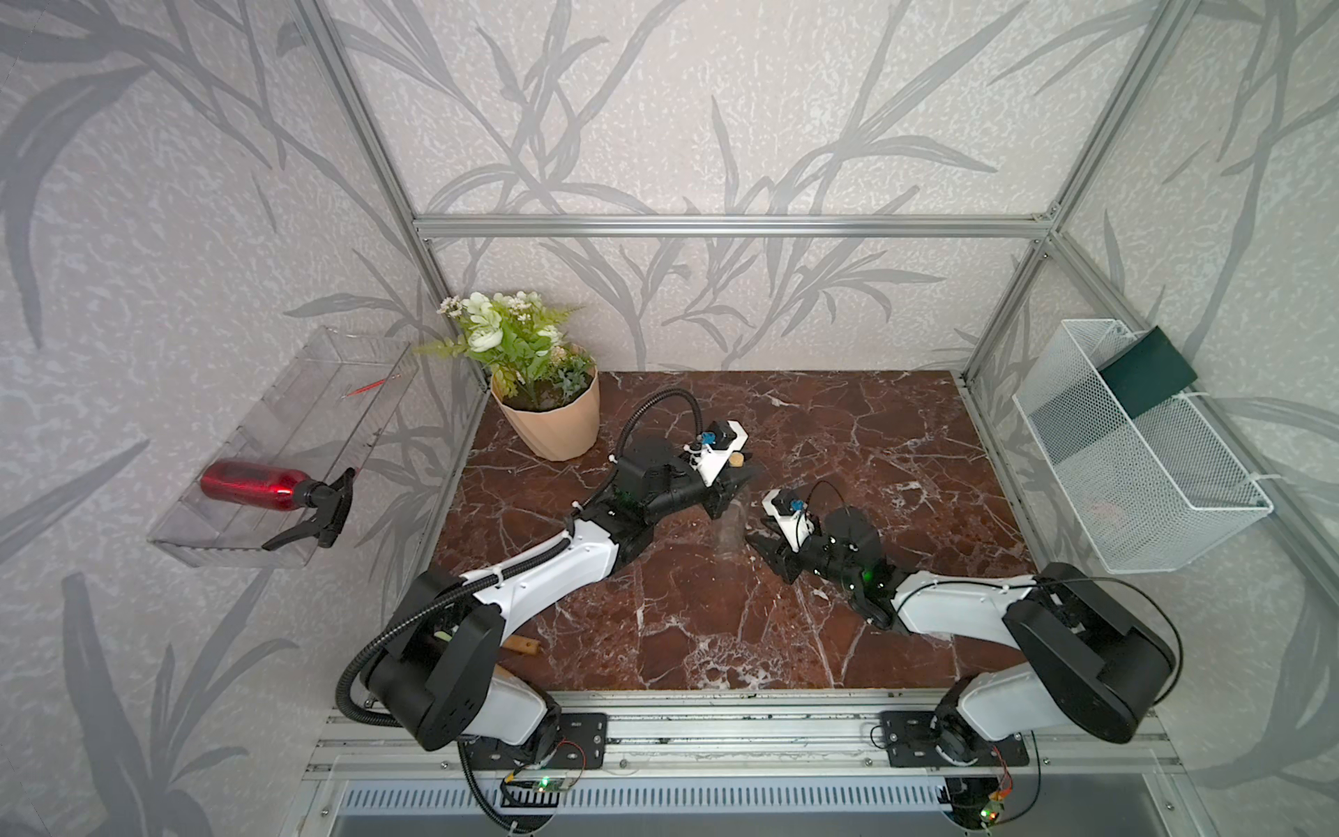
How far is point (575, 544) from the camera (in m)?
0.571
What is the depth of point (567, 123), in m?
0.846
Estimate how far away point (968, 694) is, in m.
0.634
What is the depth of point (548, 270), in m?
1.055
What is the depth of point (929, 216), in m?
0.972
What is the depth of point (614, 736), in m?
0.765
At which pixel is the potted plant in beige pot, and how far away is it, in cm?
(547, 388), 103.7 cm
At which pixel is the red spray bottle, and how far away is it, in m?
(257, 484), 0.551 m
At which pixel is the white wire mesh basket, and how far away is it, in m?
(1168, 493), 0.610 m
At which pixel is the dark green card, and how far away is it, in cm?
(1144, 375), 73.4 cm
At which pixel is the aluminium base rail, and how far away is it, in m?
(626, 735), 0.766 m
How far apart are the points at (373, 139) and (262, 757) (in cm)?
90.2
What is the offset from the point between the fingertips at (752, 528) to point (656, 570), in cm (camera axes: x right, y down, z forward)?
-16.7, 8.8, 6.1
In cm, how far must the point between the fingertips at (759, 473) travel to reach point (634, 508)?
21.5
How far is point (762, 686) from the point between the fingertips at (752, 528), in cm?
24.3
